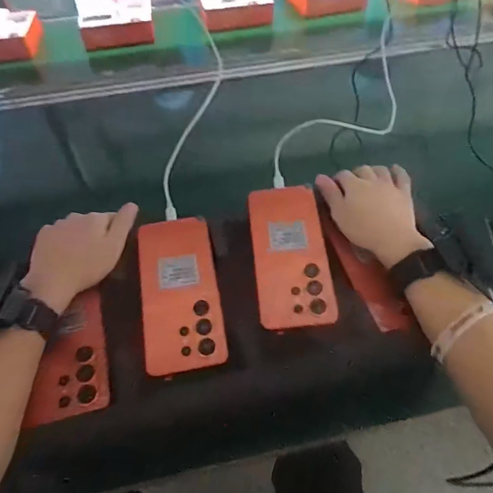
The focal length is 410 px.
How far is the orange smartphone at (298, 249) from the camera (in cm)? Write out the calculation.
Edge pixels: (284, 187), (300, 327)
True span across the line of sight ≈ 15.2 cm
Apparent span = √((300 - 284)² + (327 - 187)²) = 141 px
Distance from the camera = focal length · true span / apparent span = 410 · 15.2 / 141 = 44.2 cm
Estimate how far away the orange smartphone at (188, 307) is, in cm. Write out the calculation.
Edge pixels: (167, 221), (187, 371)
True span across the line of sight ≈ 15.7 cm
Apparent span = √((187 - 167)² + (371 - 221)²) = 151 px
Distance from the camera = focal length · true span / apparent span = 410 · 15.7 / 151 = 42.6 cm
